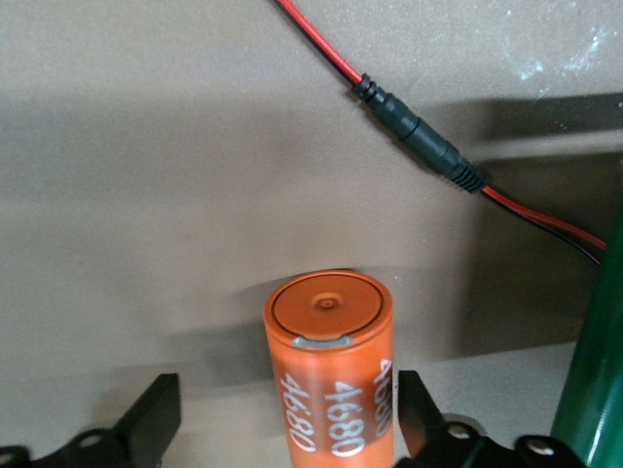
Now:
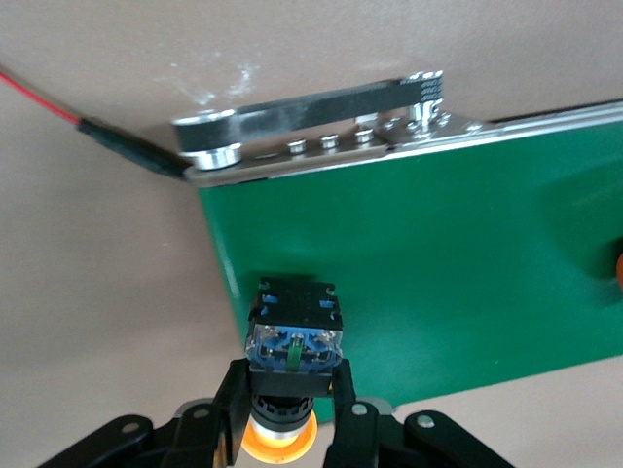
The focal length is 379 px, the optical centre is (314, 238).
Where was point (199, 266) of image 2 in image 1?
[430, 310]
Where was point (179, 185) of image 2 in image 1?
[449, 194]
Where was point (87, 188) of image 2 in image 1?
[325, 184]
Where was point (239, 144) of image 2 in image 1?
out of view
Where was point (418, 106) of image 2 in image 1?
out of view
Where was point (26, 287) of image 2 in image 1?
[191, 321]
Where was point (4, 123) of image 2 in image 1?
[245, 70]
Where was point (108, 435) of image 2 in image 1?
on the gripper
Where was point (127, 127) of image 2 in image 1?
[412, 98]
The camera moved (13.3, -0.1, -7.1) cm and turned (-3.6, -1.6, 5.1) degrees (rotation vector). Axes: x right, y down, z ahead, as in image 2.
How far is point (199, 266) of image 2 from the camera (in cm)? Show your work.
Same point in image 1: (430, 310)
Lens distortion: small
With the camera's turn undone = (430, 310) rotated by (3.6, 1.6, -5.1) degrees = (445, 275)
Parallax in x = 445 - 199 = 246 px
Pixels from centre = 445 - 314 = 131 px
Depth = (focal length · move right - pixels from centre · move ahead) / parallax = (379 · 13.3 - 131 · (-7.1)) / 246 = (5040.7 - (-930.1)) / 246 = 5970.8 / 246 = 24.3 cm
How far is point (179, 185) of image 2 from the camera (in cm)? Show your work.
Same point in image 1: (449, 194)
Lens distortion: small
With the camera's turn undone = (449, 194) rotated by (3.6, 1.6, -5.1) degrees = (457, 156)
Parallax in x = 457 - 179 = 278 px
Pixels from centre = 457 - 314 = 143 px
Depth = (focal length · move right - pixels from centre · move ahead) / parallax = (379 · 13.3 - 143 · (-7.1)) / 278 = (5040.7 - (-1015.3)) / 278 = 6056 / 278 = 21.8 cm
